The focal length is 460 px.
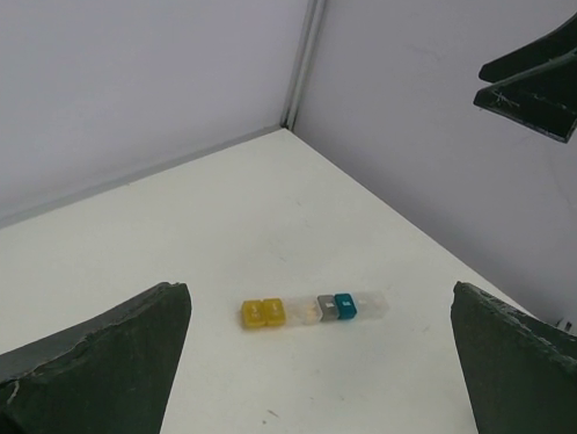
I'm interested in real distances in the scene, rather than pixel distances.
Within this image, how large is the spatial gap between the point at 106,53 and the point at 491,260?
755mm

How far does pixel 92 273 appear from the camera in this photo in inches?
26.29

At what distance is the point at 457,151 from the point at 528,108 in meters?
0.499

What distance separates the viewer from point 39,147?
26.93 inches

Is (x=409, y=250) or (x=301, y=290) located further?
(x=409, y=250)

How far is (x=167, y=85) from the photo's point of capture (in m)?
0.780

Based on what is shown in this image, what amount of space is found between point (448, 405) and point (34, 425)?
0.660 metres

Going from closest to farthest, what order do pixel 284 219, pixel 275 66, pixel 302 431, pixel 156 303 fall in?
pixel 156 303 → pixel 302 431 → pixel 284 219 → pixel 275 66

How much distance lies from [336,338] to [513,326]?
595 mm

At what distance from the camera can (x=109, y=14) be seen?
641mm

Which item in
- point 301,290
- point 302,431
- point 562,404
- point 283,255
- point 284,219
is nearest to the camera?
point 562,404

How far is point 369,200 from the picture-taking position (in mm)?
929

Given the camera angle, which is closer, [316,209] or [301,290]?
[301,290]

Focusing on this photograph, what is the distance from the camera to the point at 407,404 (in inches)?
24.17

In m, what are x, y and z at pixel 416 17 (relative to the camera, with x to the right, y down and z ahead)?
(0.225, -0.348, 0.794)

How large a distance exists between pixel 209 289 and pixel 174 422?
20.3 cm

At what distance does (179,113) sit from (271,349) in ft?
1.497

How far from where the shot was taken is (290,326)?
2.199ft

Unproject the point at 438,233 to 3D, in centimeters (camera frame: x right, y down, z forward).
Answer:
(31.1, 3.5, 92.2)

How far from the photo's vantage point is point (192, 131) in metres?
0.889

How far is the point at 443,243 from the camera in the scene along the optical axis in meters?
0.921

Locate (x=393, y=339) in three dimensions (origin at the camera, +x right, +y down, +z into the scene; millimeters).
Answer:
(163, 190, 690)
